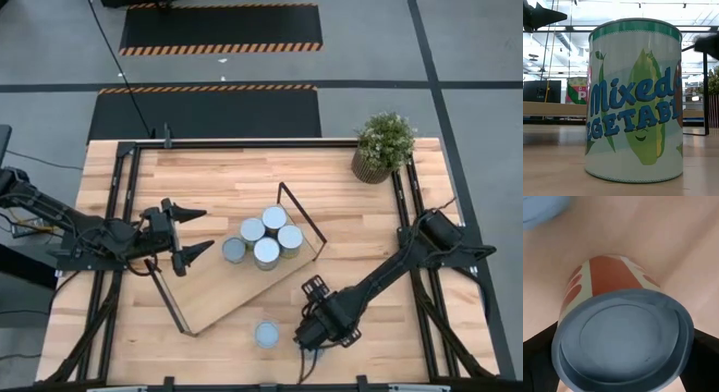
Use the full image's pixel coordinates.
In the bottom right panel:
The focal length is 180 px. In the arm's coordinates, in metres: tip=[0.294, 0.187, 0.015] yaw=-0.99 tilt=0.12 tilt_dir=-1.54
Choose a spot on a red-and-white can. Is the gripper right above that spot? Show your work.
Red-and-white can: at (622, 332)
Where the gripper would land: (619, 325)
Gap right in the image: about -0.004 m
Gap up in the image: about 0.011 m, ignoring height (the point only appears below the landing spot because of the viewpoint)
Image right, in the arm's axes = (cos(yaw), sin(yaw)) = (cos(-0.99), sin(-0.99)) = (0.549, -0.836)
Image up, in the arm's axes = (-sin(yaw), cos(yaw)) = (0.836, 0.549)
Move = gap right * image right + gap up * image up = -0.004 * (0.549, -0.836) + 0.011 * (0.836, 0.549) = (0.007, 0.009) m
New position = tip + move = (0.294, 0.187) + (0.007, 0.009) = (0.301, 0.196) m
Length of the move = sqrt(0.007^2 + 0.009^2) = 0.011 m
Lined up (within 0.02 m)? 0.011 < 0.02, so yes
